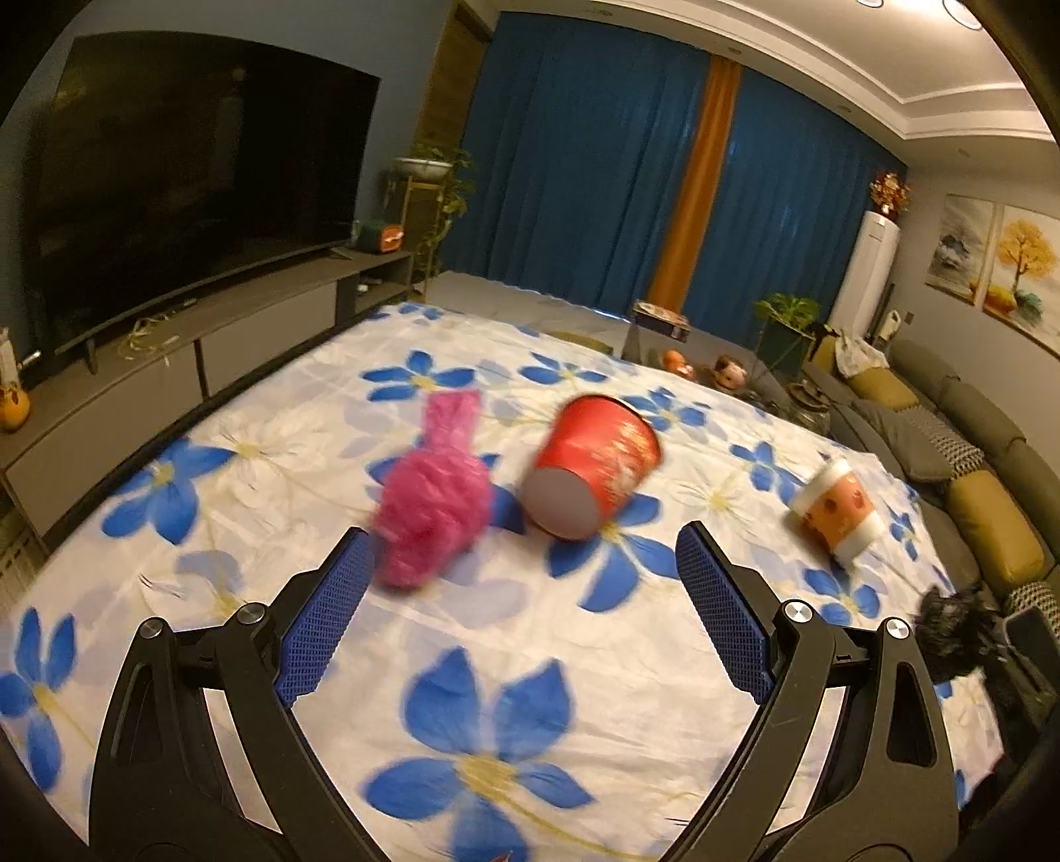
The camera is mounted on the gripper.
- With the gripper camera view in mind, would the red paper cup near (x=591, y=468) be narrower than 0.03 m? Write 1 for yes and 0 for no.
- 0
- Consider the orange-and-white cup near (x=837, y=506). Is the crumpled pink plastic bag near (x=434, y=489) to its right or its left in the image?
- Left
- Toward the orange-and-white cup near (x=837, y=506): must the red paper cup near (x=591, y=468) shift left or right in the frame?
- Right
